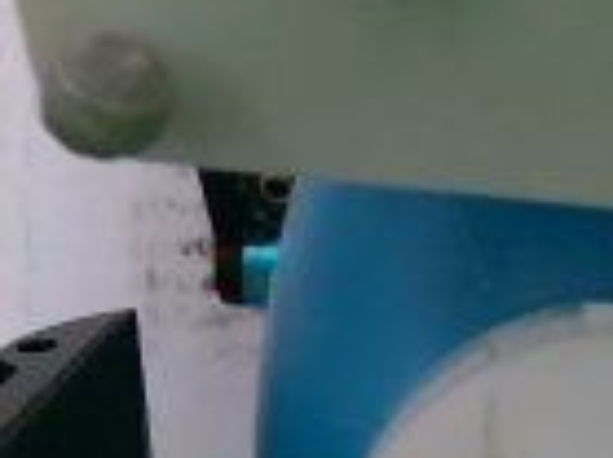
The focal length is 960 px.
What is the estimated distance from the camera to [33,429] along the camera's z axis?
84mm

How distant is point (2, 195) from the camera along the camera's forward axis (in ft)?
1.043

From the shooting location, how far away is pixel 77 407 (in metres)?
0.092

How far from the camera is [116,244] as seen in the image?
0.311m

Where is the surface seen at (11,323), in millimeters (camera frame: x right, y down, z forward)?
(-92, 31, 315)

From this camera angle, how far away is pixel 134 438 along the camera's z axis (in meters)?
0.108

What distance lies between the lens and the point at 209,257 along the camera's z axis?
12.04 inches

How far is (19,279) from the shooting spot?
315 millimetres

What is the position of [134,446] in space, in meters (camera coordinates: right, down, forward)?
(-0.019, 0.024, 0.108)

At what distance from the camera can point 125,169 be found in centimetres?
31.1

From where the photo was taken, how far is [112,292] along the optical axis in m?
0.310
